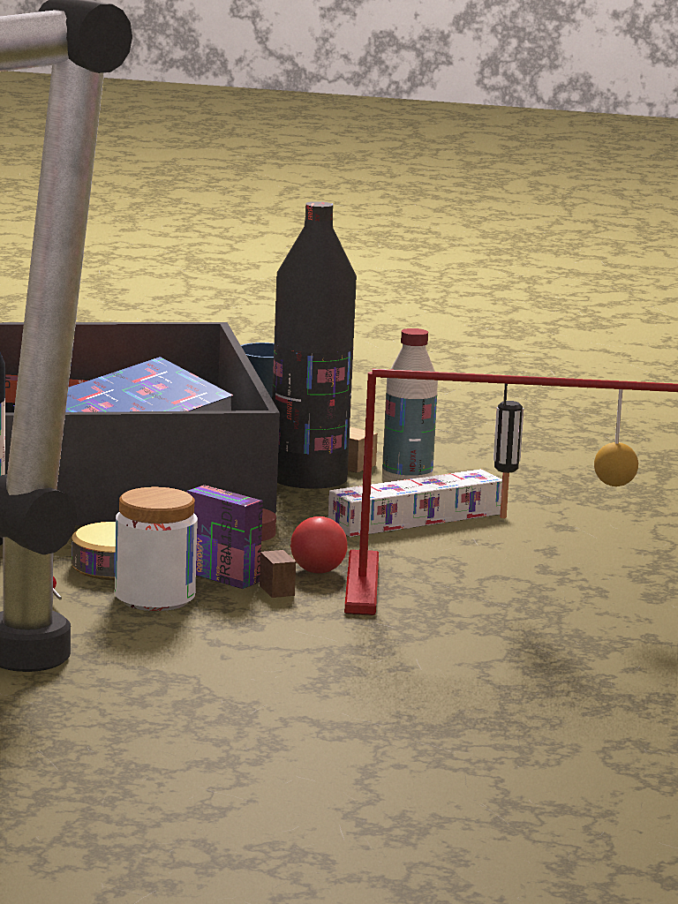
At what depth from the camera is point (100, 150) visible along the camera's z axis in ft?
15.663

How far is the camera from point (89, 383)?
108.08 inches

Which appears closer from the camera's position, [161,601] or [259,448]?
[161,601]

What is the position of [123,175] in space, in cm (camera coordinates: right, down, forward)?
(-39.6, -50.7, 453.1)

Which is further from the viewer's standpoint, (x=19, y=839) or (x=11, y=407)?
(x=11, y=407)

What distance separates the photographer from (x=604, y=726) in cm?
211.8

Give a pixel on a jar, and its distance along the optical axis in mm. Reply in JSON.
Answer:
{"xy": [155, 549], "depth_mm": 2321}

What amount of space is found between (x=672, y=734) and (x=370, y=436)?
0.454 metres

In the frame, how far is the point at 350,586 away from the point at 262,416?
0.873ft

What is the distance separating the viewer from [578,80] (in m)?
5.510

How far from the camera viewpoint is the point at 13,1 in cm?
571.1

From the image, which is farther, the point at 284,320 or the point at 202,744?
the point at 284,320

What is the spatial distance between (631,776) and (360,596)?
43.3cm

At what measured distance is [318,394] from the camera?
8.880 ft

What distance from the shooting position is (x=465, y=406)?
10.153 feet

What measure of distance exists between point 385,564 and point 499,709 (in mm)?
383

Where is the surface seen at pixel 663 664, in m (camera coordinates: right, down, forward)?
(0.298, 0.195, 2.267)

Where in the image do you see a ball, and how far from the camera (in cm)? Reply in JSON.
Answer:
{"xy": [616, 464], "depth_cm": 236.9}

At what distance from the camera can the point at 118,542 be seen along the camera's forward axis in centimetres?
234.0
